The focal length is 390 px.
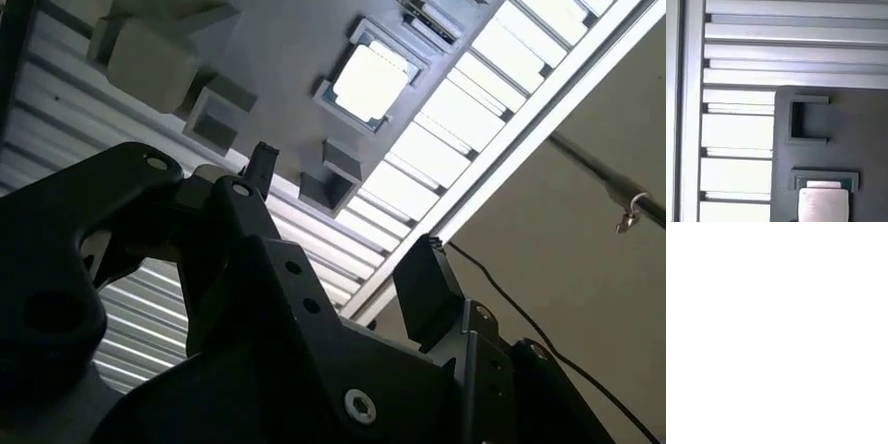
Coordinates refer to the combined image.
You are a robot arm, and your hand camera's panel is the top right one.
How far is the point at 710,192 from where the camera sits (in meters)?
0.36

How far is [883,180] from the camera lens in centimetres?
32.3

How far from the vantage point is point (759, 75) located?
0.35 m

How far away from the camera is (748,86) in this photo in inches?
13.77

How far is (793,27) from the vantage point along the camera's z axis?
1.123 ft

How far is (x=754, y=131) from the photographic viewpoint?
0.35 metres

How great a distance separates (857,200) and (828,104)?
87mm

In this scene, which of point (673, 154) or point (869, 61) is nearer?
point (869, 61)

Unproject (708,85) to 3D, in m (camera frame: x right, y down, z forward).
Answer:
(-0.060, -0.023, 0.356)

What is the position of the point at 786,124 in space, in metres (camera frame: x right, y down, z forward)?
(0.008, 0.010, 0.300)

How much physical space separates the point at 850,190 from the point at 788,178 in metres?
0.06

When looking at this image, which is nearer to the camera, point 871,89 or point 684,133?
point 871,89

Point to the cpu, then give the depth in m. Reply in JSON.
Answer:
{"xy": [823, 209], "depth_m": 0.316}

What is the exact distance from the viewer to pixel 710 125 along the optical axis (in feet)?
1.16

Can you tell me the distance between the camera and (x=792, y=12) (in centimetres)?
34.3

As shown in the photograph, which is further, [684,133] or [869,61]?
[684,133]

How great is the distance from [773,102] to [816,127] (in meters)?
0.04

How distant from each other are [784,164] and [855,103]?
0.08 meters
